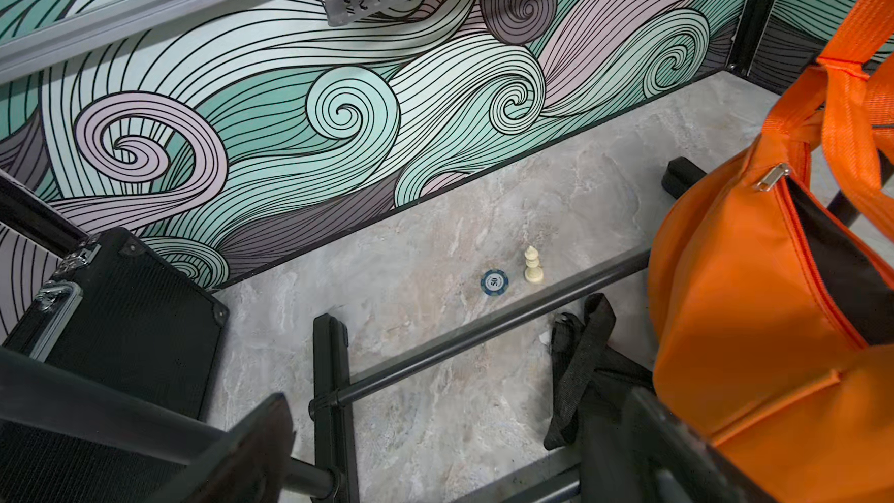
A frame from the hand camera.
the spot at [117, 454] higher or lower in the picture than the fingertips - lower
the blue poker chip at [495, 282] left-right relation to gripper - right
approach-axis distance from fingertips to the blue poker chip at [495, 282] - 33.2 centimeters
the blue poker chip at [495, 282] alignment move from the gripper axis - 5.6 centimeters right, 22.6 centimeters down
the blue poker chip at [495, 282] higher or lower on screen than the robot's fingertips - higher
